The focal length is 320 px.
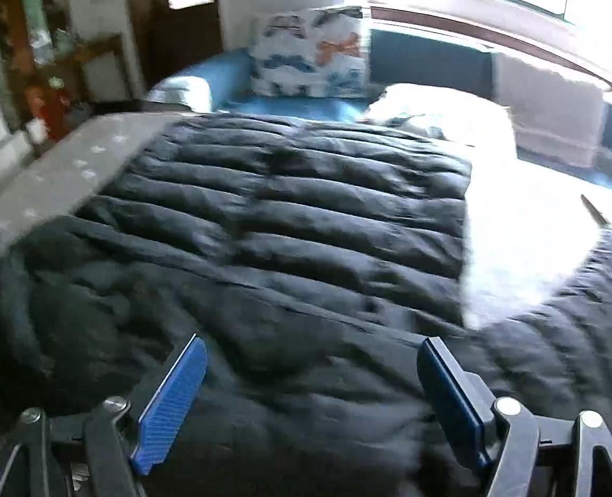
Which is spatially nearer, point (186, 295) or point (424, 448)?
point (424, 448)

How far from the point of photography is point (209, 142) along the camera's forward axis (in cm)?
40.1

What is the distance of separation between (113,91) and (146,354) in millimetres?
2882

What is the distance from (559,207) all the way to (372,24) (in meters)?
1.416

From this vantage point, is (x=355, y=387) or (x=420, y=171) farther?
(x=420, y=171)

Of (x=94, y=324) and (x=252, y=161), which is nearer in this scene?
(x=94, y=324)

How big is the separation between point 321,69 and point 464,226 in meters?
1.391

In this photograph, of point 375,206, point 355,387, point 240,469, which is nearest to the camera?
point 240,469

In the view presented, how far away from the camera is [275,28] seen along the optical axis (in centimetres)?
135.0

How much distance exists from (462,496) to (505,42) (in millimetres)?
1925

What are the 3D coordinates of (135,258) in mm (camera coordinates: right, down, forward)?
(-155, 9, 265)

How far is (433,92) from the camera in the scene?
1167mm

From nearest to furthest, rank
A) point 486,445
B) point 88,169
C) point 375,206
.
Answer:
point 486,445
point 375,206
point 88,169

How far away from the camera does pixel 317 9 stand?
1.252m

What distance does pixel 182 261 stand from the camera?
26.7 cm

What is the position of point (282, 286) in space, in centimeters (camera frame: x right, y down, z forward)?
(-1.8, 3.0, 24.7)

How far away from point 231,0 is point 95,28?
127.7 cm

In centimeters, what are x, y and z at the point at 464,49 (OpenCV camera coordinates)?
(74.3, -93.2, 115.8)

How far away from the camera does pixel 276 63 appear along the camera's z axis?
142.0 cm

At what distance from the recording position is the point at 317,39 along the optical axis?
1.311m

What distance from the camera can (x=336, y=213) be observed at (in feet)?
0.989

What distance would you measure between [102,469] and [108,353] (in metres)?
0.180

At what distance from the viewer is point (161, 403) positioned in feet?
0.245
